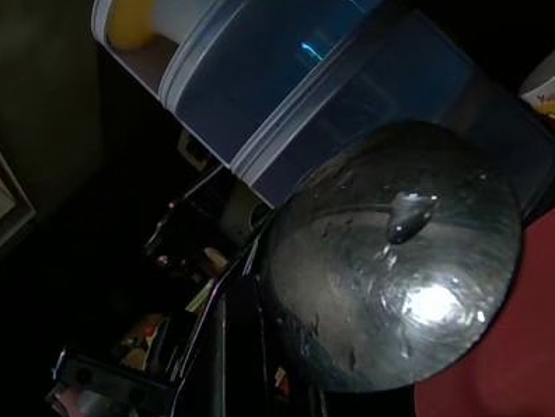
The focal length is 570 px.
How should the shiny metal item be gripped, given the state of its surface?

Firmly, as it's wet and slippery

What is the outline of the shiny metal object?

Round

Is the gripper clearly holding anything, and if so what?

Can't tell; no clear grip is visible

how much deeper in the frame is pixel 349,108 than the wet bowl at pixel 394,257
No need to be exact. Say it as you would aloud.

four hundred twenty-six millimetres

